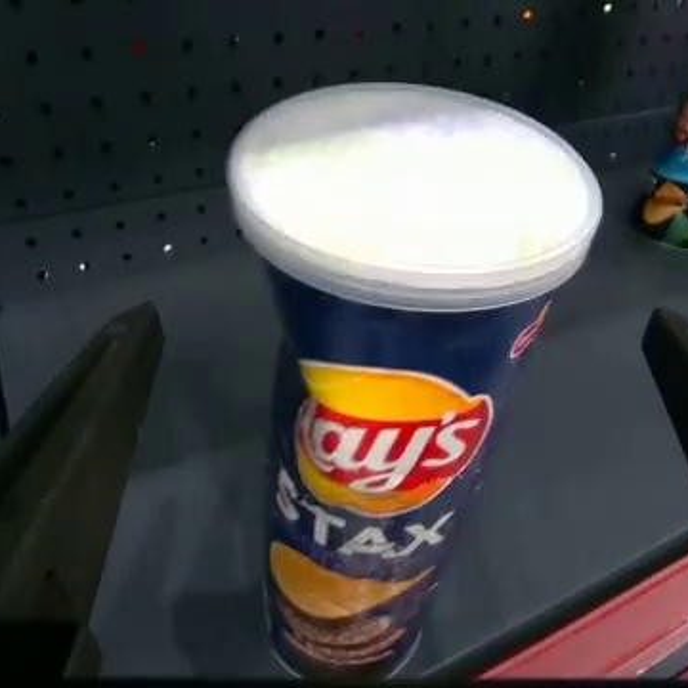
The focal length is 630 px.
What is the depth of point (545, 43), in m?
0.45
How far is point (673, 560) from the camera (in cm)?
30.3
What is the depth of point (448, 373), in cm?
11.5
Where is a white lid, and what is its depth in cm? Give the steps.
Pixel: (419, 201)
Opposite edges: (230, 186), (600, 208)
Size in the image = √((600 - 230)² + (208 - 186)²) = 371 px
True size ≈ 6.8 cm
Distance = focal length · true size / size in the image = 630 · 6.8 / 371 = 11.5 cm
